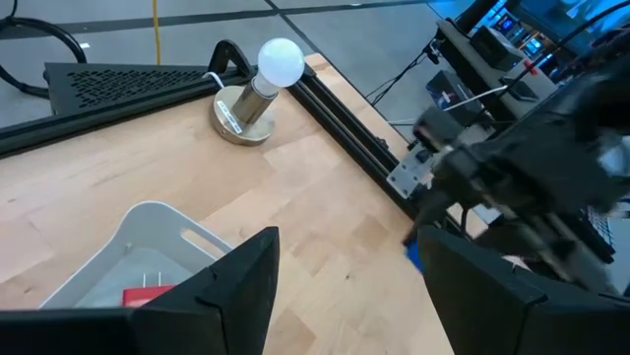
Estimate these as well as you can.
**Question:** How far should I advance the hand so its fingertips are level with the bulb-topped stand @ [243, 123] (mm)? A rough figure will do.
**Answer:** 365 mm.

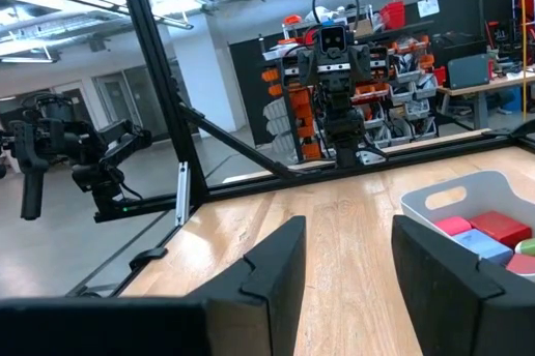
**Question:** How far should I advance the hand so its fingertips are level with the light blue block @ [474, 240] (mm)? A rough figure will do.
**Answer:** 228 mm.

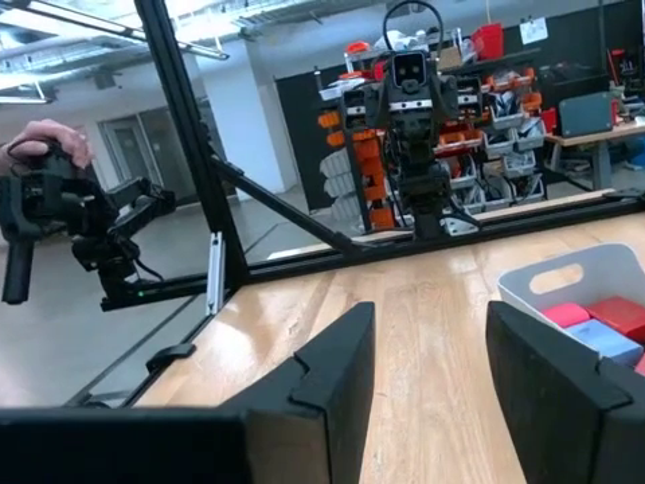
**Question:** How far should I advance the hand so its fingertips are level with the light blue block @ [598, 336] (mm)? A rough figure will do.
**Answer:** 223 mm.

